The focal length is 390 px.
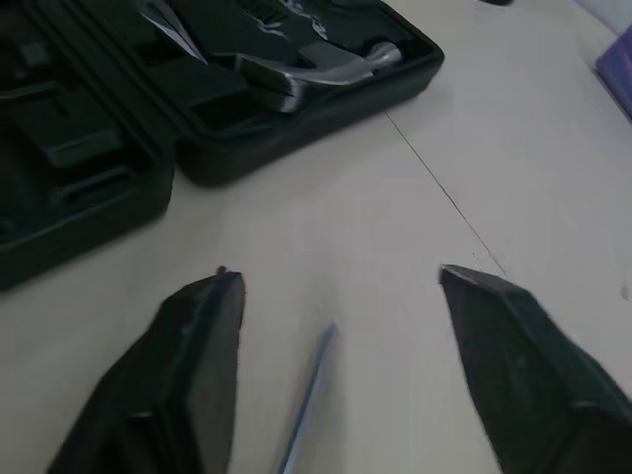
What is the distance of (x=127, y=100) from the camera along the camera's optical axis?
0.541 ft

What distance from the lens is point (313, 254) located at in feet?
0.57

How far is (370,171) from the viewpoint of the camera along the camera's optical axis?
0.710ft

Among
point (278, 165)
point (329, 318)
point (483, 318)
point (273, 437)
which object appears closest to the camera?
point (483, 318)

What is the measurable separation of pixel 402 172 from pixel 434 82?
0.11 metres

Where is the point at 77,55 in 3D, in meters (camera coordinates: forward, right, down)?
(0.176, -0.107, -0.082)

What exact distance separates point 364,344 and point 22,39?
20.0 centimetres

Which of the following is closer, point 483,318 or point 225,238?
point 483,318

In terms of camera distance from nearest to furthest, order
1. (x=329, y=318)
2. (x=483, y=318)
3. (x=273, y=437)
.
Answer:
(x=483, y=318) → (x=273, y=437) → (x=329, y=318)

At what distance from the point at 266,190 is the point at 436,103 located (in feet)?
0.51

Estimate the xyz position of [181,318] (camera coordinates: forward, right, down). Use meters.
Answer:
(0.068, -0.023, 0.014)

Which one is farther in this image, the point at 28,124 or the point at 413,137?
the point at 413,137

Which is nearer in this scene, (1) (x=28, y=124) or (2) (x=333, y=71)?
(1) (x=28, y=124)

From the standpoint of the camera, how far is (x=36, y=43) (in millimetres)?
174

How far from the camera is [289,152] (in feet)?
0.68

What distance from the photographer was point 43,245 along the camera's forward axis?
0.13 m

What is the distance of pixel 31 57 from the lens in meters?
0.17

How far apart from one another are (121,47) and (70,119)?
0.05 m

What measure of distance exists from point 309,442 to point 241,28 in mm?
208

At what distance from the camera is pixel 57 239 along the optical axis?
13.2cm

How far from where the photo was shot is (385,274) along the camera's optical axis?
18.0 cm

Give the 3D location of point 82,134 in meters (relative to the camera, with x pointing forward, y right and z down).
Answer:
(0.152, -0.091, -0.040)

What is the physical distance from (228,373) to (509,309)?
0.06 meters
